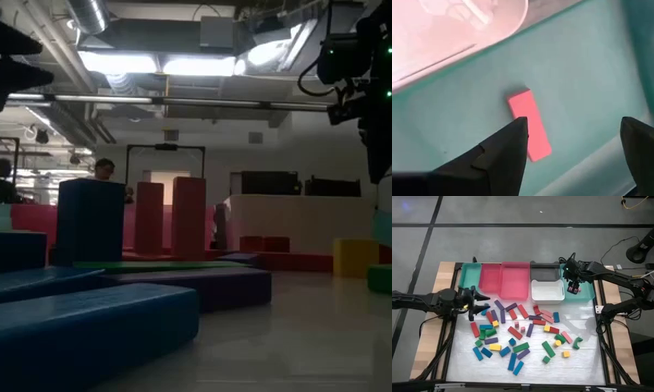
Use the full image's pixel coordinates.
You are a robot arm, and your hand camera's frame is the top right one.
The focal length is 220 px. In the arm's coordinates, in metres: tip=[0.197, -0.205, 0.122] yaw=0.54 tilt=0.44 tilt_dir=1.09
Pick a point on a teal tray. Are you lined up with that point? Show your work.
Teal tray: pixel (619, 57)
Where the gripper would land: (517, 95)
Error right in the image ≈ 0.126 m
Error up in the image ≈ 0.037 m
Image right, in the arm's axes = (cos(yaw), sin(yaw)) = (cos(0.54), sin(0.54)) = (0.858, 0.514)
Image up, in the arm's axes = (-sin(yaw), cos(yaw)) = (-0.514, 0.858)
Move = error right × image right + error up × image up = 0.126 × (0.858, 0.514) + 0.037 × (-0.514, 0.858) = (0.089, 0.097) m
Target = tip + move = (0.197, -0.205) + (0.089, 0.097) = (0.286, -0.108) m
Length of the move = √(0.089² + 0.097²) = 0.132 m
Lined up (within 0.02 m)? 0.132 ≥ 0.02, so no
